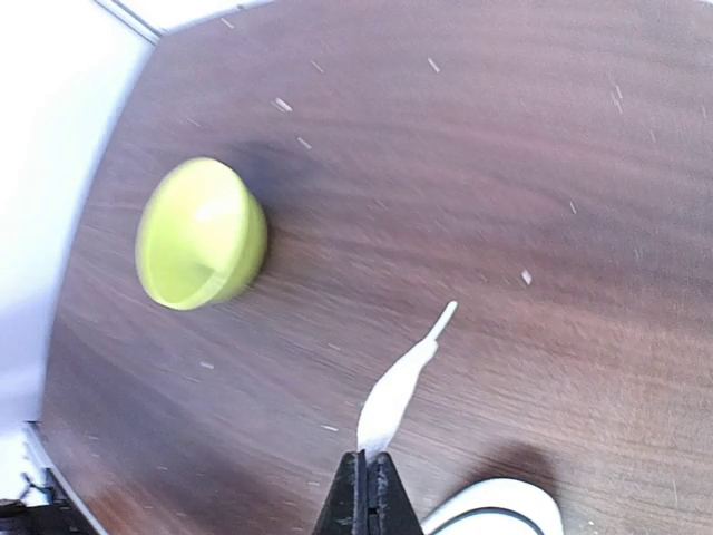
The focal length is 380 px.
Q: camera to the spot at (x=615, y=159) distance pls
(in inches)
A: 8 in
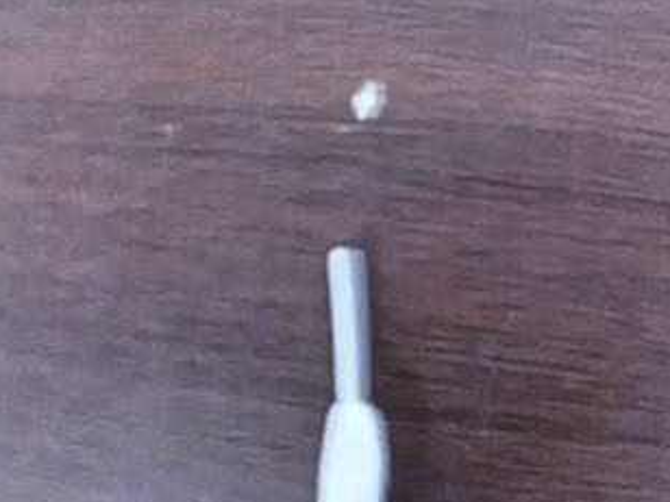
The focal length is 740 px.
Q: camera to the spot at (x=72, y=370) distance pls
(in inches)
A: 4 in
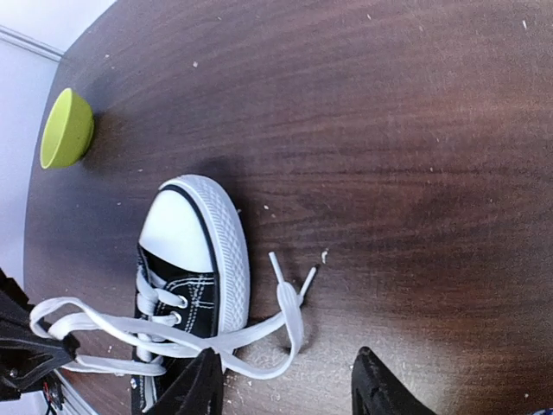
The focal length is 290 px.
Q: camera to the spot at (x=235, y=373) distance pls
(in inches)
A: 7 in
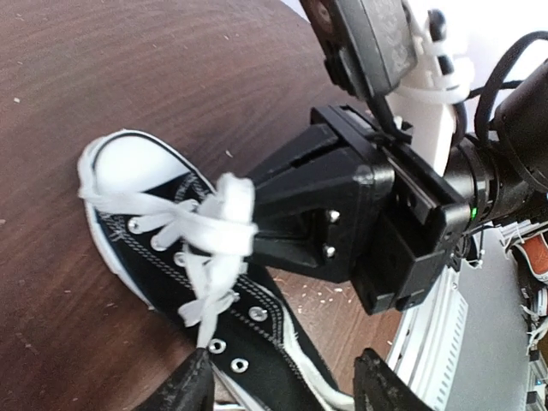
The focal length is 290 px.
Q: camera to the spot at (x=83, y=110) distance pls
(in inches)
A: 8 in
